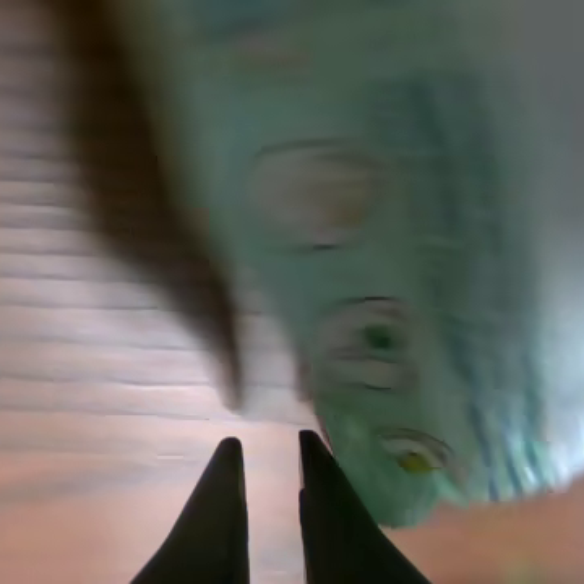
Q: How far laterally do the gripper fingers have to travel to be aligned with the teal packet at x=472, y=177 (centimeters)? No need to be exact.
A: For the teal packet at x=472, y=177: 3 cm right.
